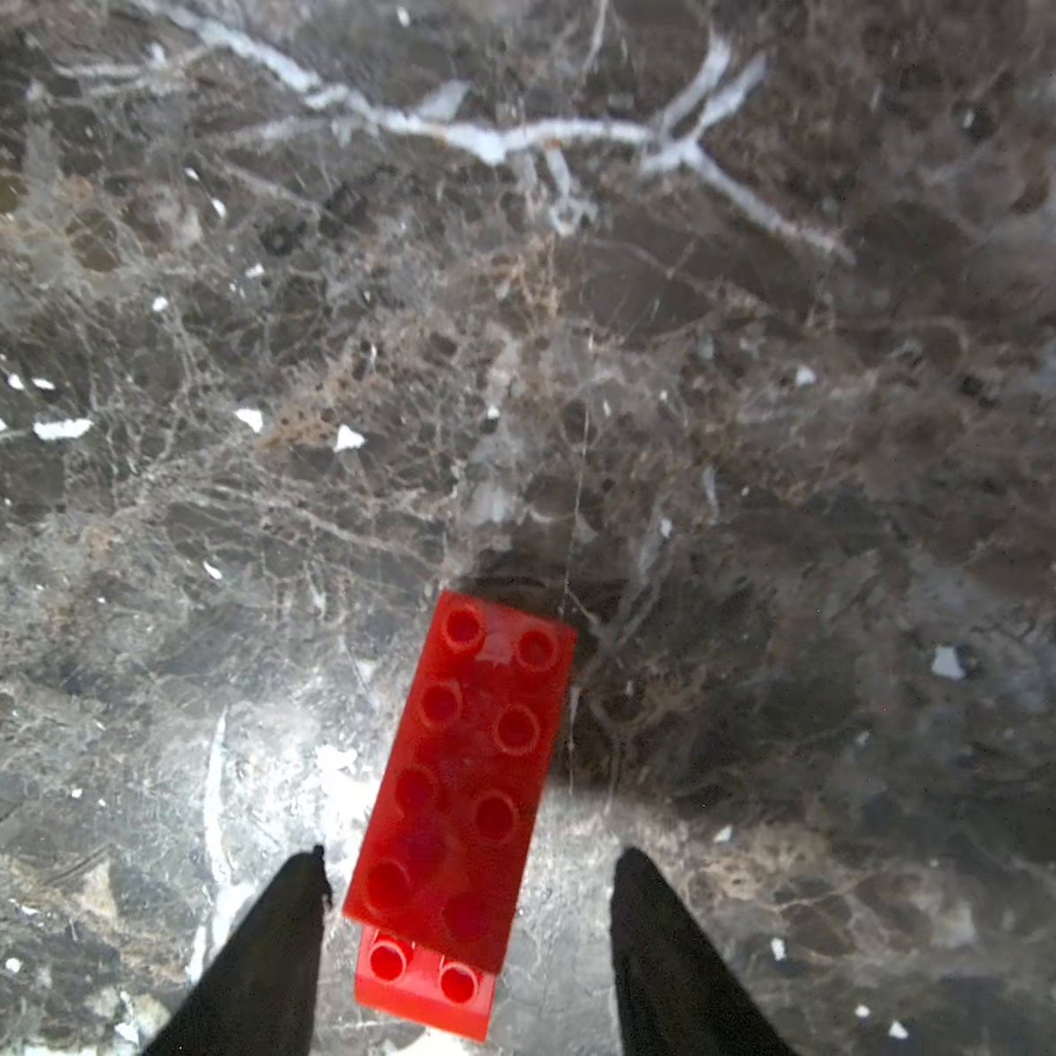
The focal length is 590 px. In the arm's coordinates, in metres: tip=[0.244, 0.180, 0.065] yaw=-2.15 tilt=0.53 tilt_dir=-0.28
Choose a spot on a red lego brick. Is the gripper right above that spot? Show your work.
Red lego brick: pixel (434, 889)
Where the gripper would land: (469, 859)
Offset right in the picture ≈ -0.006 m
Offset up in the picture ≈ -0.004 m
Picture right, in the arm's axes = (cos(yaw), sin(yaw)) = (cos(-2.15), sin(-2.15)) = (-0.547, -0.837)
Picture up, in the arm's axes = (-sin(yaw), cos(yaw)) = (0.837, -0.547)
Move = offset right × picture right + offset up × picture up = -0.006 × (-0.547, -0.837) + (-0.004) × (0.837, -0.547) = (0.000, 0.007) m
Target = tip + move = (0.244, 0.180) + (0.000, 0.007) = (0.244, 0.187) m
Length of the move = √(0.000² + 0.007²) = 0.007 m
Lined up (within 0.02 m)? 0.007 < 0.02, so yes
